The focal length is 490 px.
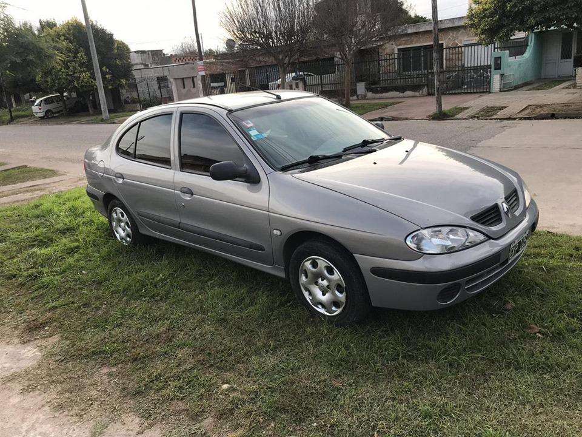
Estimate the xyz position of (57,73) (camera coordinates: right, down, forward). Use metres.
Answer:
(-14.77, -9.16, 30.98)

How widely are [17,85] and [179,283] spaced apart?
38849 millimetres

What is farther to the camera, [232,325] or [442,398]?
[232,325]

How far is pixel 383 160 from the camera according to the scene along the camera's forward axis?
380 cm

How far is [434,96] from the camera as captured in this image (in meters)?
22.5

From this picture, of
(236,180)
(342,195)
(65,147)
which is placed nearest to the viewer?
(342,195)

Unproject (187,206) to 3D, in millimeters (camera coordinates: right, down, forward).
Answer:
(-914, -109, 4297)

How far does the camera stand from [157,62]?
1861 inches

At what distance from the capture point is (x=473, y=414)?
2.55 metres

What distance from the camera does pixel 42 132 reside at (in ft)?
79.8

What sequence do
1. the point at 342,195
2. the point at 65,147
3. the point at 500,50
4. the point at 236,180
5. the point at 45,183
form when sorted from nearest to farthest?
the point at 342,195 → the point at 236,180 → the point at 45,183 → the point at 65,147 → the point at 500,50

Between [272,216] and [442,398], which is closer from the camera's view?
[442,398]

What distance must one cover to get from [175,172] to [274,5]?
17.1 meters

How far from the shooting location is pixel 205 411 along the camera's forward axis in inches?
111

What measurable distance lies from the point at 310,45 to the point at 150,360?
62.3 feet

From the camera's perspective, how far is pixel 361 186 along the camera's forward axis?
332cm

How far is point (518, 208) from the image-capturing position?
3525 millimetres

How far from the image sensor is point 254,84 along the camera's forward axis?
32.3 metres

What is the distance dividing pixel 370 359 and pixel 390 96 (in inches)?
898

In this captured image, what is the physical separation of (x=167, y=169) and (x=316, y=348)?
7.29 ft

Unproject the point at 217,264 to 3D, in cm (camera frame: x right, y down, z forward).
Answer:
(-71, 45, 473)

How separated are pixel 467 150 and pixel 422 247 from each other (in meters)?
7.52
